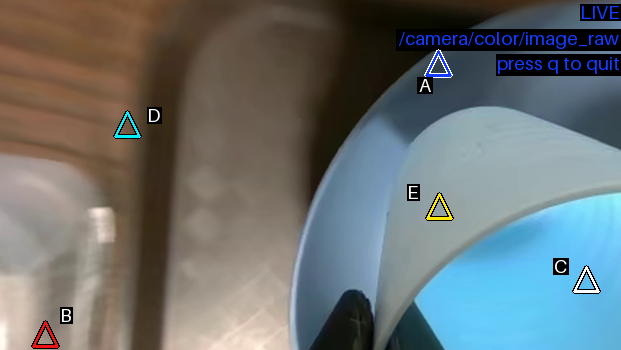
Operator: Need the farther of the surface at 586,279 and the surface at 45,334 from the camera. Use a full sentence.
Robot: In this photo, of the surface at 586,279 and the surface at 45,334, the more distant one is the surface at 45,334.
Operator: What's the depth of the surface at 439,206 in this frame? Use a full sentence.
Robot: The surface at 439,206 appears at a camera distance of 88 millimetres.
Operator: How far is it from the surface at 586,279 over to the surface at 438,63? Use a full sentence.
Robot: A straight line from the surface at 586,279 to the surface at 438,63 would be 74 millimetres long.
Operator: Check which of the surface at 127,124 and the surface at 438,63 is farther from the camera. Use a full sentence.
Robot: Given the surface at 127,124 and the surface at 438,63, the farther one from the lens is the surface at 127,124.
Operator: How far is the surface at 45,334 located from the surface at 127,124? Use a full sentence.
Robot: Measured point to point, the surface at 45,334 and the surface at 127,124 are 78 millimetres apart.
